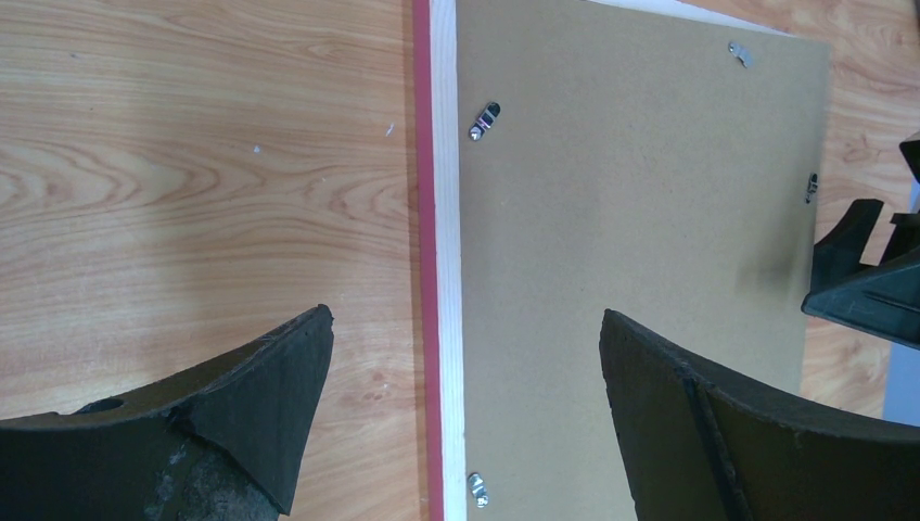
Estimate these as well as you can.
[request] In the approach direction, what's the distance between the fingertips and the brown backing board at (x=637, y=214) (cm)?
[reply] 14.9 centimetres
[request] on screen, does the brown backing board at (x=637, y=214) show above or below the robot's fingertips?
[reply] above
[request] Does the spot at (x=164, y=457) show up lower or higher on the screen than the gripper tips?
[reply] lower
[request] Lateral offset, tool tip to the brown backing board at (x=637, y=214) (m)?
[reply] 0.116 metres to the right
